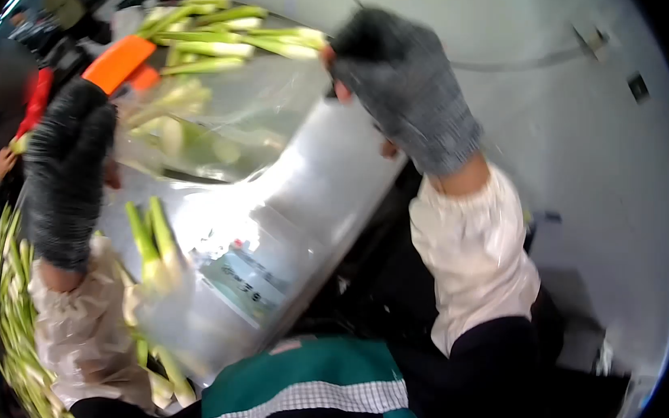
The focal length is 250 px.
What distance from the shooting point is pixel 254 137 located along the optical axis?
22.6 cm

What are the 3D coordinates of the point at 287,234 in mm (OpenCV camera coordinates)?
(-95, 52, 500)

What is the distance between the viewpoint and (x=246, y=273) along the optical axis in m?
0.463

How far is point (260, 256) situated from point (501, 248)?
429 mm

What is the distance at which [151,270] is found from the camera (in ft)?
1.303

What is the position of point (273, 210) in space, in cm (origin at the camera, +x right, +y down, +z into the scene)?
(-12.8, 0.3, 51.3)

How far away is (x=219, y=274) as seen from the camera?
0.449 metres

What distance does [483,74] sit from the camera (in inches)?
19.15

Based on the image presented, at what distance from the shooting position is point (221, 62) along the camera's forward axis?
0.535 metres

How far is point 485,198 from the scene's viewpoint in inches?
6.05

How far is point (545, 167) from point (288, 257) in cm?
68.7

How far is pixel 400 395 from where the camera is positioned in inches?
7.17

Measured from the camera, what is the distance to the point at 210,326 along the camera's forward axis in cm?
40.5

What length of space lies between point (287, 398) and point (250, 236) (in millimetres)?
371

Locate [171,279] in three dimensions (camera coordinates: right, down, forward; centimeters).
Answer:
(-32.8, 14.4, 40.9)
